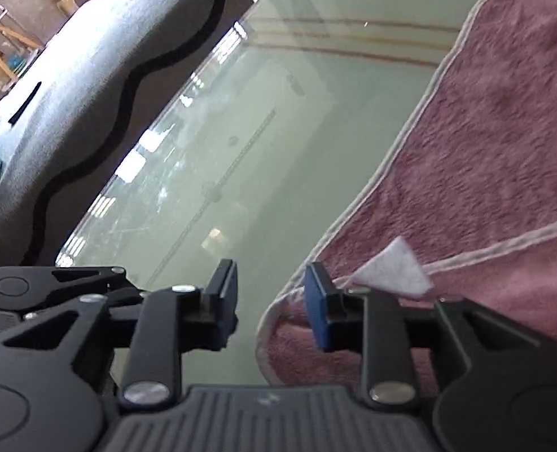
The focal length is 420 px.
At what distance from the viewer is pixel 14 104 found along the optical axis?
1095 millimetres

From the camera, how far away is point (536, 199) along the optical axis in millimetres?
180

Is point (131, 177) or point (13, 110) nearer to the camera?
point (131, 177)

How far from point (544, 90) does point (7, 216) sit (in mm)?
871

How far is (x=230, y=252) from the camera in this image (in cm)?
27.9

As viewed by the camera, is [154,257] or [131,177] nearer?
[154,257]

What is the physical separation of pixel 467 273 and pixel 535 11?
7.68 inches

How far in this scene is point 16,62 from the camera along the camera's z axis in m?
2.434

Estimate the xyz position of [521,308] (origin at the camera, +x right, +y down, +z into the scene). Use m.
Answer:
(0.105, 0.039, 0.160)

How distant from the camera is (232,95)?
36.8 cm

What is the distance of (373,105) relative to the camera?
272 millimetres

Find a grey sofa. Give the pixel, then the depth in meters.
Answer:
(109, 72), 0.783 meters

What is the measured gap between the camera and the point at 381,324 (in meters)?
0.080

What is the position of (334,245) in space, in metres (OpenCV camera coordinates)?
(0.031, 0.011, 0.232)

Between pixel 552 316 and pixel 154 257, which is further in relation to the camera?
pixel 154 257

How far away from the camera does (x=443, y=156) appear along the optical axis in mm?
223

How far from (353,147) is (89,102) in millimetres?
696

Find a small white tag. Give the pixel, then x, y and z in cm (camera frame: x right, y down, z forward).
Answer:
[397, 267], at (5.9, 2.2, 20.4)

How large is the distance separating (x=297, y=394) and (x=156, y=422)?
2.1 centimetres
